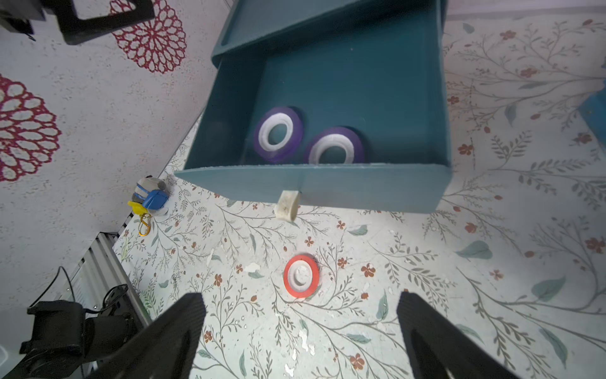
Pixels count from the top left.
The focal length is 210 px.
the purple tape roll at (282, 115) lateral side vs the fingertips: Left.
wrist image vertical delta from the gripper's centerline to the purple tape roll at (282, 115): Up by 0.053 m.
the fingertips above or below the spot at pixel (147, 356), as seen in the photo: Above.
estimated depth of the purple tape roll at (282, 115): 0.207 m.
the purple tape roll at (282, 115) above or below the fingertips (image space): Above.
